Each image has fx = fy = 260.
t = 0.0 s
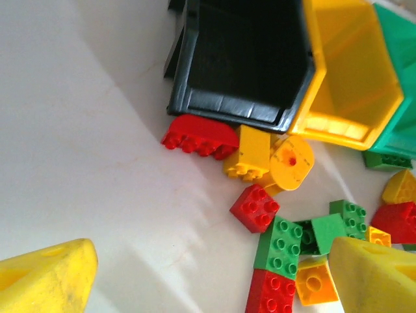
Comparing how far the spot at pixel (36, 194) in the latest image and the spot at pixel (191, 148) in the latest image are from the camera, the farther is the spot at pixel (191, 148) in the latest image.
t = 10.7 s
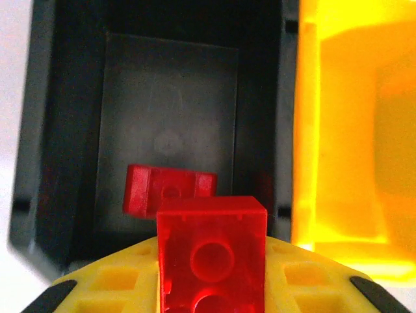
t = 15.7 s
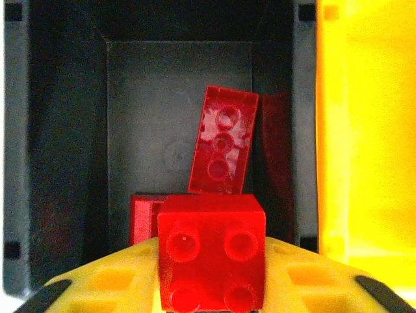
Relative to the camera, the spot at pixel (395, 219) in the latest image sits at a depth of 17.2cm.
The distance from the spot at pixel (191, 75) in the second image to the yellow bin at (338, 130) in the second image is 12.5cm.
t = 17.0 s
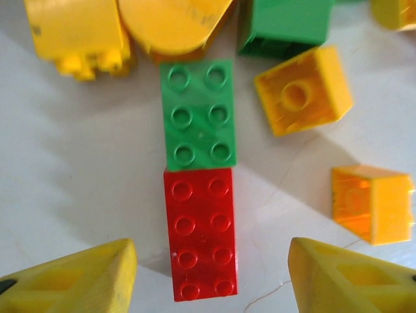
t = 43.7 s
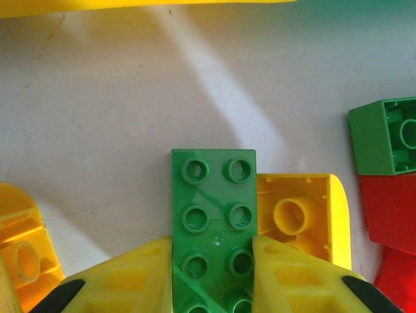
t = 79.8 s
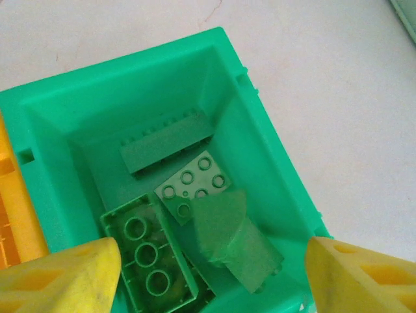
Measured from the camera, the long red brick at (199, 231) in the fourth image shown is 11.8cm away.
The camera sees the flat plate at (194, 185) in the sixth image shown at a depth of 17.6cm.
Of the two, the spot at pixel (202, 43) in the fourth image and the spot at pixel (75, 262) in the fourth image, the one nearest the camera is the spot at pixel (75, 262) in the fourth image.
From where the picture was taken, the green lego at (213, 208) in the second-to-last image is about 8.9cm away.
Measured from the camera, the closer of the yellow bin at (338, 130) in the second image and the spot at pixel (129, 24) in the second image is the spot at pixel (129, 24) in the second image.
